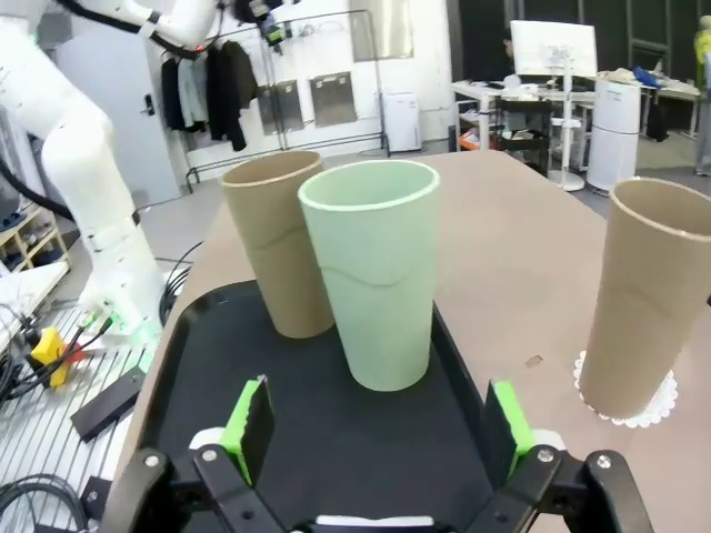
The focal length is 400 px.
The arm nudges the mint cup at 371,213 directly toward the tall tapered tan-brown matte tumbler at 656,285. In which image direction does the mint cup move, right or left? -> right
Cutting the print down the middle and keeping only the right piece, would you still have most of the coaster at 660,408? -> yes
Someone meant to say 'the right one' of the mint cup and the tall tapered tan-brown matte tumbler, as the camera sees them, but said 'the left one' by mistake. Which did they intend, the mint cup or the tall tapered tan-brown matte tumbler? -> the tall tapered tan-brown matte tumbler
